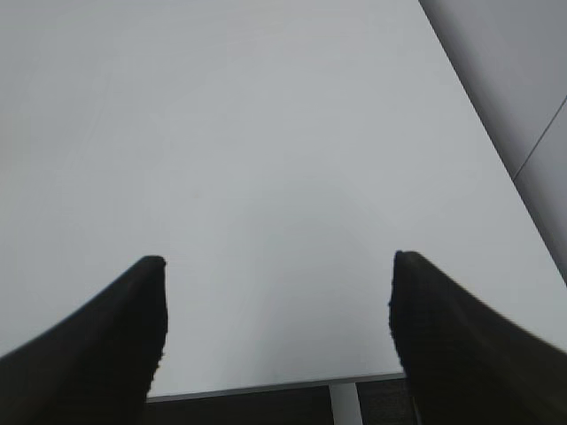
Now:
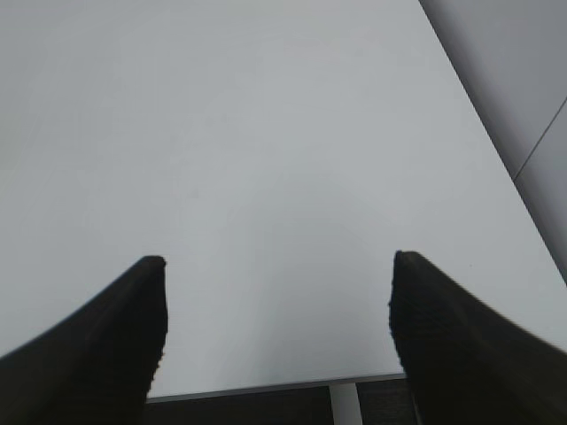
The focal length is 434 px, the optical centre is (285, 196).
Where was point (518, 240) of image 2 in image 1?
[518, 240]
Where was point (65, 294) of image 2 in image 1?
[66, 295]
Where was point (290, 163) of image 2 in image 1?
[289, 164]
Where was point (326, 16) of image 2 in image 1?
[326, 16]
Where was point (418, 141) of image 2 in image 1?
[418, 141]
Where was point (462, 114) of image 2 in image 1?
[461, 114]
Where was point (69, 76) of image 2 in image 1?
[70, 78]
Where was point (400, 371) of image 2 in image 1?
[400, 371]
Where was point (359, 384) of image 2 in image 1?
[358, 384]
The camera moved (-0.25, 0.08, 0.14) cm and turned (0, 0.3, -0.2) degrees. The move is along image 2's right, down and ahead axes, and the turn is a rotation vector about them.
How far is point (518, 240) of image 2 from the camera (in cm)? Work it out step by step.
In image 1: (518, 240)
Lens distortion: small
Without the rotation = (518, 240) rotated by (0, -0.3, 0.2) degrees = (515, 241)
Disparity in x = 515 - 518 = -3 px, too small to triangulate
Depth by eye ≈ 38.7 cm
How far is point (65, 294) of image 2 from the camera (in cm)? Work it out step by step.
In image 1: (66, 295)
Lens distortion: small
Without the rotation = (66, 295) rotated by (0, -0.3, 0.2) degrees = (63, 294)
Disparity in x = 63 - 65 = -2 px, too small to triangulate
Depth by eye ≈ 36.2 cm
